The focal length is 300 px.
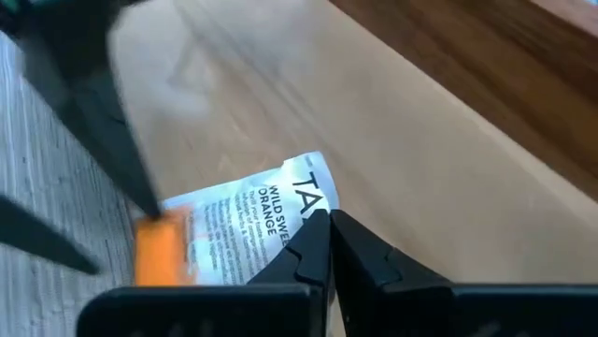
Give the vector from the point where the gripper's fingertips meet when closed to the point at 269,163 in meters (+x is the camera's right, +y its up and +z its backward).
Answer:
(-0.025, 0.021, -0.015)

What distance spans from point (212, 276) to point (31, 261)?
0.259ft

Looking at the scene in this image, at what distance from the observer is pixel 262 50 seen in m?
0.147

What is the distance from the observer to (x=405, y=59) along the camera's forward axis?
0.134 meters

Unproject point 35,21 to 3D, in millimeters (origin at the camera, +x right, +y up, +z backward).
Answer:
(-71, 39, -80)

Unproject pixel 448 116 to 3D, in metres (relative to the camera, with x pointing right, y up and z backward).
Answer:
(0.058, 0.021, -0.121)

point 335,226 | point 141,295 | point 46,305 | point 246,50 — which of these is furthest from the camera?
point 246,50

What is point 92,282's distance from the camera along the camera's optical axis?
115 millimetres

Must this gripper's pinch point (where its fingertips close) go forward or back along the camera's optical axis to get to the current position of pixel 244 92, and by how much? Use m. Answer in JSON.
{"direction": "forward", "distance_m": 0.030}

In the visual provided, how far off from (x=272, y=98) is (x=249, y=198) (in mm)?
47

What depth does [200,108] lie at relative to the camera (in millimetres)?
139

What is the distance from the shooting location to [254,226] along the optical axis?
0.115 m

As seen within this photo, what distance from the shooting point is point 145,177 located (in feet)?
0.359

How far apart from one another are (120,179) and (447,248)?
115mm

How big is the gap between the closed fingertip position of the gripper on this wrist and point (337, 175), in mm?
19

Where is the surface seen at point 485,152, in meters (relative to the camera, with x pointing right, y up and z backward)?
(0.069, 0.007, -0.114)

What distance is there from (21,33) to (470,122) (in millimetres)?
154

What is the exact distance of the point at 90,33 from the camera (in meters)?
0.090

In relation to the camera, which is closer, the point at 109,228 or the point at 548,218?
the point at 548,218

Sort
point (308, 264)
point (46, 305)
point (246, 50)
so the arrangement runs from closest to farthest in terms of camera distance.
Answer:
1. point (308, 264)
2. point (46, 305)
3. point (246, 50)

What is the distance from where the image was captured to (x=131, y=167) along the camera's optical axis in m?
0.106

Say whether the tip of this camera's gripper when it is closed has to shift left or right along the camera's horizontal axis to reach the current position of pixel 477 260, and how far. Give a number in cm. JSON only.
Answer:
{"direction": "right", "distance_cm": 4.8}

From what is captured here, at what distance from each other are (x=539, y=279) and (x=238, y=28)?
163 mm

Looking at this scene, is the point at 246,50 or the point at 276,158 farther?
the point at 246,50

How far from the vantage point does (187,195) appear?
0.124 metres

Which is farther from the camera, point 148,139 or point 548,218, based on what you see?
point 148,139

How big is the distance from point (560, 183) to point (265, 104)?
0.382 feet
